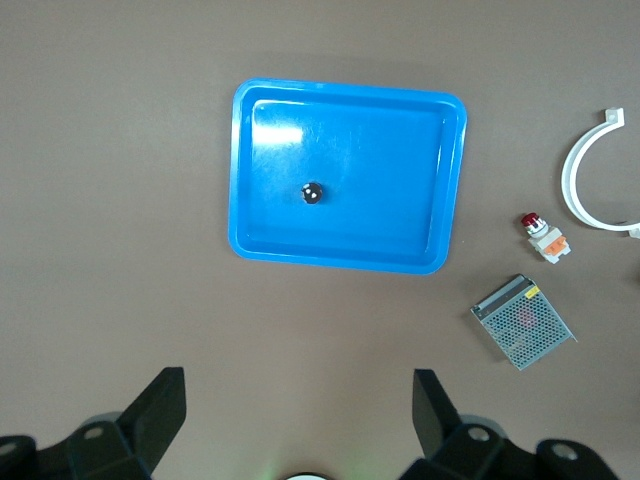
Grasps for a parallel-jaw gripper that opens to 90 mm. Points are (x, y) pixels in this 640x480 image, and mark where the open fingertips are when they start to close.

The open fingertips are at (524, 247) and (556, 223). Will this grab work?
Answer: Yes

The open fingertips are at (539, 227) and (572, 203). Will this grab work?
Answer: No

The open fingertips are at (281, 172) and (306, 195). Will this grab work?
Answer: No

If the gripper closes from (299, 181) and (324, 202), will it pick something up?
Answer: Yes

